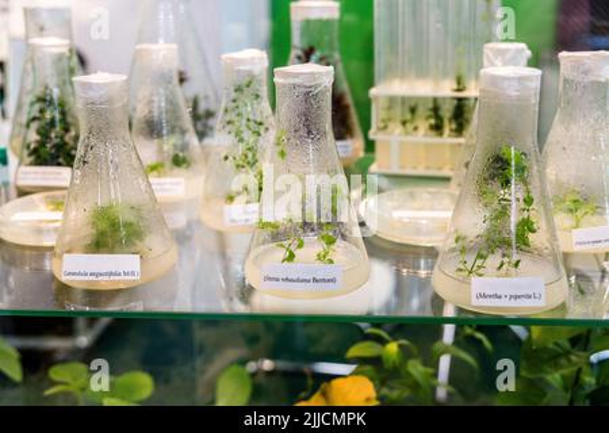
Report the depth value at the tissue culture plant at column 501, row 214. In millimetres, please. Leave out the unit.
709
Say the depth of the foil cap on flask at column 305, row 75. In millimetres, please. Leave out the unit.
705
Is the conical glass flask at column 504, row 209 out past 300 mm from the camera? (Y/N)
Y
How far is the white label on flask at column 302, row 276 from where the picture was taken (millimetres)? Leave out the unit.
707
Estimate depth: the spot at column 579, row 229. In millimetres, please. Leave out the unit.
751
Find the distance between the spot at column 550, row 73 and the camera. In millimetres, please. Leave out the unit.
812
